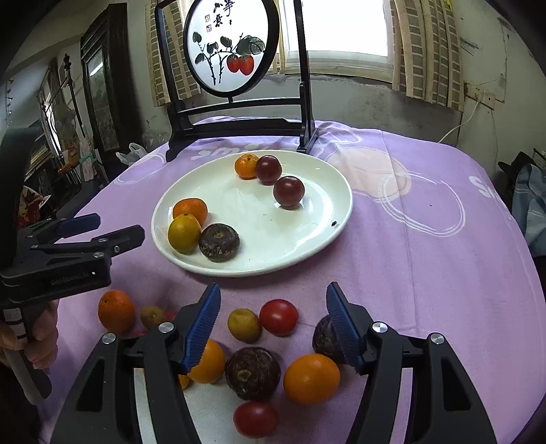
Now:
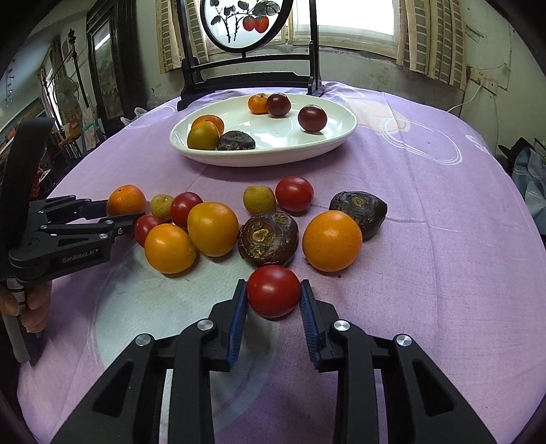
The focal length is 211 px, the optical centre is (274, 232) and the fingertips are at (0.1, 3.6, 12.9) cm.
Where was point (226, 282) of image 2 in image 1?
[219, 402]
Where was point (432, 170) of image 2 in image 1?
[433, 250]
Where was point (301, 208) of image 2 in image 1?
[285, 333]
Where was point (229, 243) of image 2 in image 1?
[217, 372]
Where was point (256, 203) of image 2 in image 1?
[240, 334]
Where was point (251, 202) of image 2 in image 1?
[235, 331]
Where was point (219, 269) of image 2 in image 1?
[212, 390]
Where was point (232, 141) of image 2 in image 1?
[214, 242]
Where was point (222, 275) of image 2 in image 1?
[215, 395]
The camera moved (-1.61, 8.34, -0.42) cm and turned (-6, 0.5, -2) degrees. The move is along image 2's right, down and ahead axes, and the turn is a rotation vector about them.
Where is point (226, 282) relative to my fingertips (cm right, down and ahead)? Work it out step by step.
In image 1: (219, 402)
Lens distortion: too large to triangulate
Depth by eye ≈ 13.7 cm
Right of the camera ≈ -3.2 cm
Down from the camera ≈ 3.4 cm
From the fingertips = (right, down, depth) - fingertips = (-3.2, 3.4, 13.7) - (0.1, 3.6, 12.9) = (-3.3, -0.2, 0.8) cm
Would closing now pinch that exact spot? maybe
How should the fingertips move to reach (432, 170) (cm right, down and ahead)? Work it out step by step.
In image 1: (433, 250)
Lens distortion: too large to triangulate
Depth by eye ≈ 20.0 cm
Right of the camera ≈ 19.9 cm
Down from the camera ≈ -7.8 cm
From the fingertips = (right, down, depth) - fingertips = (19.9, -7.8, 20.0) - (0.1, 3.6, 12.9) = (19.8, -11.4, 7.1) cm
Would closing now pinch that exact spot? no
